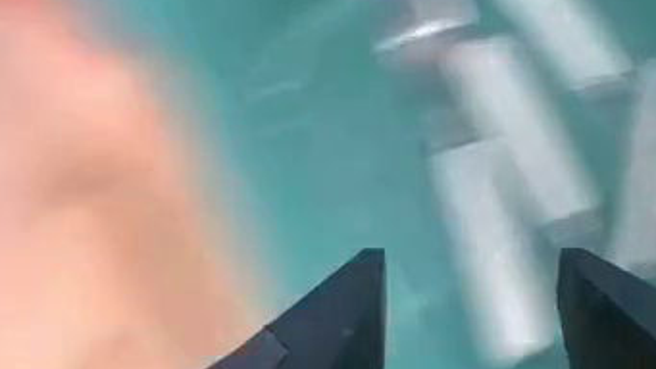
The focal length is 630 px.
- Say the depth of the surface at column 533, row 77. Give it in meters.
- 0.249 meters
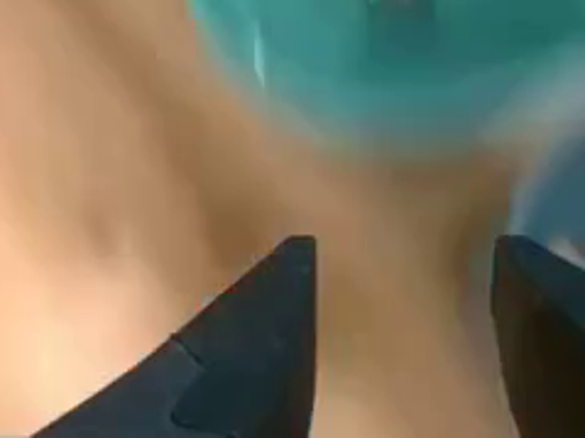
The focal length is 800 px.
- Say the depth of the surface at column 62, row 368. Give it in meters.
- 0.290 meters
